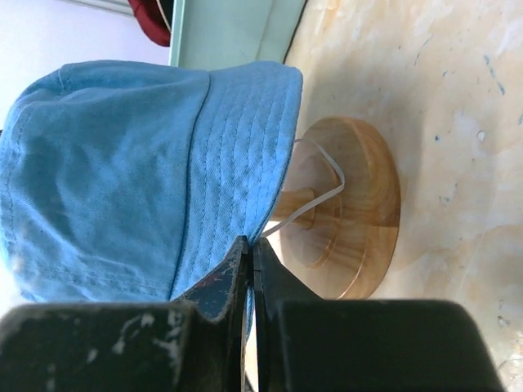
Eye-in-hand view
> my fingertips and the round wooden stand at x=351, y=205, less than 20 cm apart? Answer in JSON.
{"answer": true}
